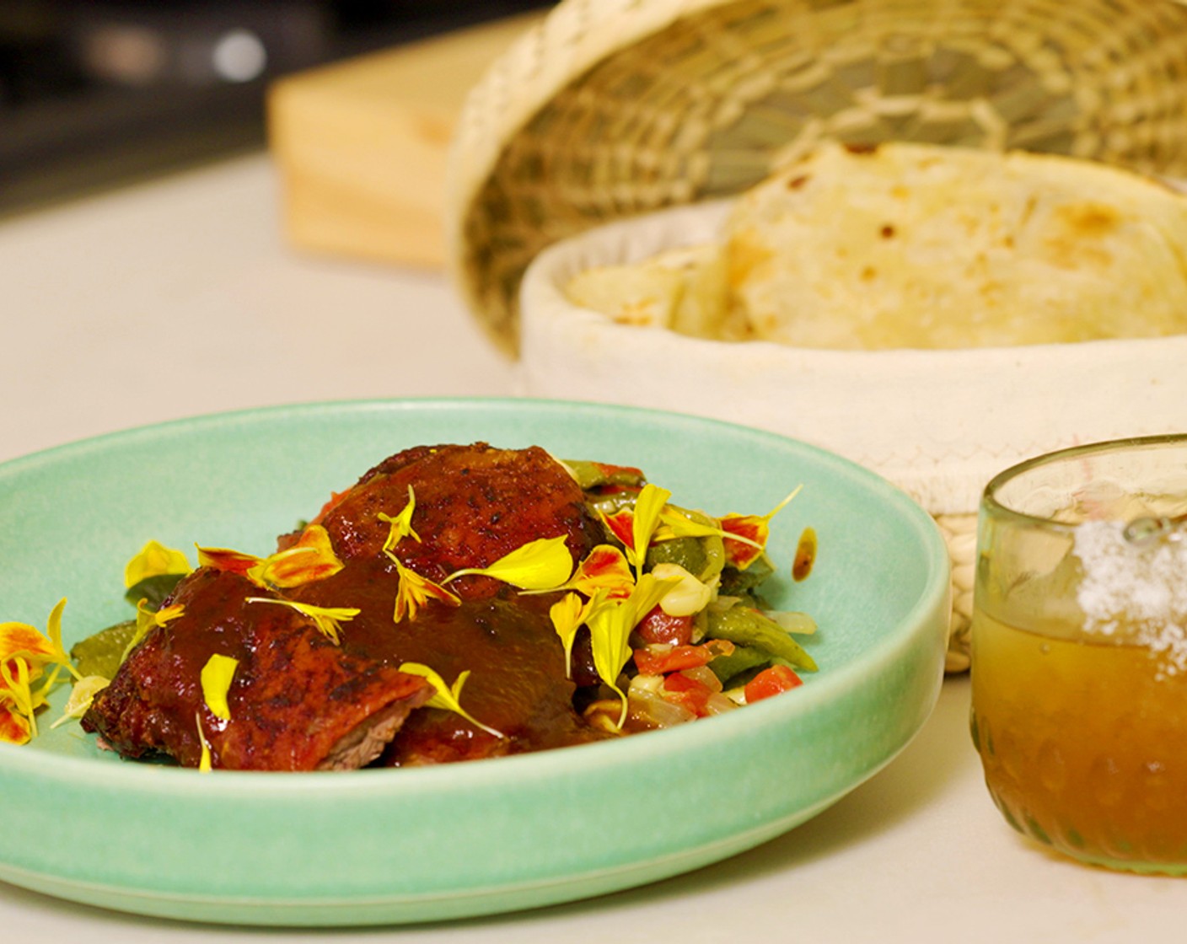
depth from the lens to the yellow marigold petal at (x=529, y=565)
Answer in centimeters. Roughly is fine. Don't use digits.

Fifty-eight centimetres.

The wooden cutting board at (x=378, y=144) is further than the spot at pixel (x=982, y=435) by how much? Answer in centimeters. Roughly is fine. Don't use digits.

Fifty-one centimetres.

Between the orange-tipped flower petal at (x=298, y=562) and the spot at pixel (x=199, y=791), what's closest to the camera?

The spot at pixel (x=199, y=791).

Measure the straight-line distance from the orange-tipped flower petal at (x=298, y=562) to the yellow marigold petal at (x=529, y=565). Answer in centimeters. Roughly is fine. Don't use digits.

Six centimetres.

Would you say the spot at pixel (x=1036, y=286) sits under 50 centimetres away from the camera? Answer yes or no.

No.

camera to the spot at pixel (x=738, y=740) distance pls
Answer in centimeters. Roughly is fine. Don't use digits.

Fifty-one centimetres.

